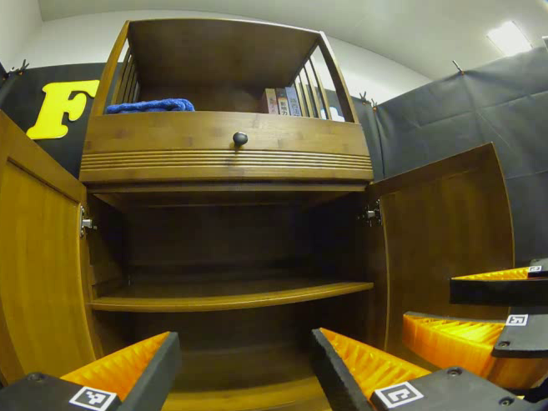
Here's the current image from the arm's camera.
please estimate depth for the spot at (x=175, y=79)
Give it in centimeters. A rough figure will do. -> 82
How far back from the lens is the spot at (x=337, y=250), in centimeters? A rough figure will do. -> 68
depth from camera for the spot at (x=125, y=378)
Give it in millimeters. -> 78
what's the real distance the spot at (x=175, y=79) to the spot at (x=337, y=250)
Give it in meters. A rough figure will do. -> 0.85
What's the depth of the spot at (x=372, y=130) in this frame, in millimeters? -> 1348
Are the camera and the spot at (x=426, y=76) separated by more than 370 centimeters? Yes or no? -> No
